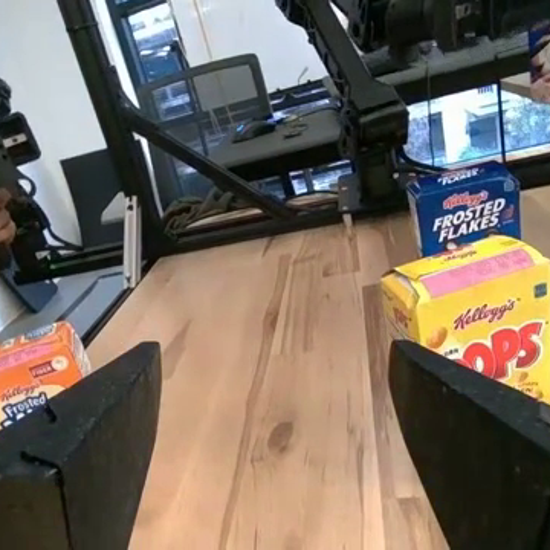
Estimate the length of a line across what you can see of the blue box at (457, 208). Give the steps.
Physical span ~ 7.7 cm
Opposite edges: (413, 217), (518, 198)
Span in pixels = sqrt((518 - 413)**2 + (217 - 198)**2) = 107 px
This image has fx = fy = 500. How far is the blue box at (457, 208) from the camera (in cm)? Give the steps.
Depth = focal length * physical span / span in pixels = 500 * 7.7 / 107 = 36.0 cm
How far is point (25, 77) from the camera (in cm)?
330.7
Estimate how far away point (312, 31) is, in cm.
71.8
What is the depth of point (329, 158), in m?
1.083
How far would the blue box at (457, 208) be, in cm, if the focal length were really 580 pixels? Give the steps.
Depth = focal length * physical span / span in pixels = 580 * 7.7 / 107 = 41.7 cm
